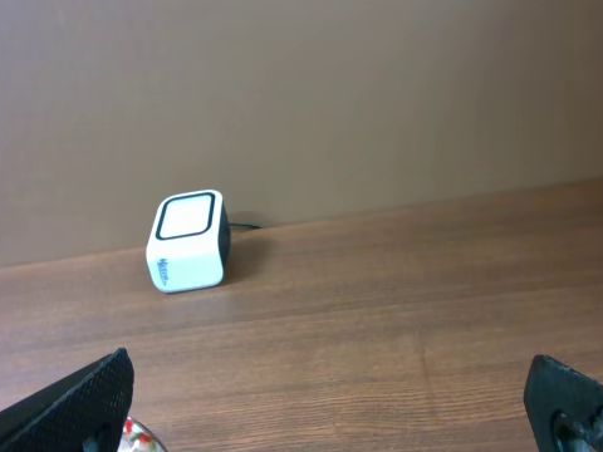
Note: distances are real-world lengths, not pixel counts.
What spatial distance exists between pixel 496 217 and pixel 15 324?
63.0 centimetres

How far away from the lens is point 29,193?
63.9 centimetres

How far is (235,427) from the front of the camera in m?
0.32

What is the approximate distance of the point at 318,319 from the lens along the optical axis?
41.5 centimetres

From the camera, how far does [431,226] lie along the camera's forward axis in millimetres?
551

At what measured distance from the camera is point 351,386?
1.080ft

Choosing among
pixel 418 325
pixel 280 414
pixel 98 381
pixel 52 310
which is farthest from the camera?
pixel 52 310

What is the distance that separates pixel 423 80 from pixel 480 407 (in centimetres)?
42.2

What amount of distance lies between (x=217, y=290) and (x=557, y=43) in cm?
54.8

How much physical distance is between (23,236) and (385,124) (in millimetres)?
589

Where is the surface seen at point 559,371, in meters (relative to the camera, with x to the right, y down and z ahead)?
(0.052, 0.029, 0.079)

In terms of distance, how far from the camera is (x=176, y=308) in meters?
0.48

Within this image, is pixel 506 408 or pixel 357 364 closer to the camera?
pixel 506 408

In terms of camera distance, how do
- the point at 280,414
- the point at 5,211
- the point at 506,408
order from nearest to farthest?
the point at 506,408 → the point at 280,414 → the point at 5,211

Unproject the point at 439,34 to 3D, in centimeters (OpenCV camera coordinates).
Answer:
(18.1, -25.1, 52.0)

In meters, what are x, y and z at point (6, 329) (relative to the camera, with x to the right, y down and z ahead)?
(-0.354, 0.125, 0.513)

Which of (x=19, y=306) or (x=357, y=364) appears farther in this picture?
(x=19, y=306)

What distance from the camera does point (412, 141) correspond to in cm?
58.1

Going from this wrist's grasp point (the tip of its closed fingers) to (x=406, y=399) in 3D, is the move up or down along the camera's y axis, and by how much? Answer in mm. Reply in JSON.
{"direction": "down", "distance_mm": 99}

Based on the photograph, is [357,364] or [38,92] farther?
[38,92]

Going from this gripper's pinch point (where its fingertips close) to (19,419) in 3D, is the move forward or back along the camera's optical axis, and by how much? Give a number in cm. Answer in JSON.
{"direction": "back", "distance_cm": 2.8}

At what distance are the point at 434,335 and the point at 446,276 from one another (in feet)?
0.32

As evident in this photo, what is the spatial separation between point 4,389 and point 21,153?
351mm

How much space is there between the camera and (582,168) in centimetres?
58.8

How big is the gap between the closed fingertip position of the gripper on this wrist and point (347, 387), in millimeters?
256

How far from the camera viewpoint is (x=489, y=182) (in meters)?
0.60

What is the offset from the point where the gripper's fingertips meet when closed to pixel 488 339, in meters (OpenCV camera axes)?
(0.157, 0.065, 0.250)
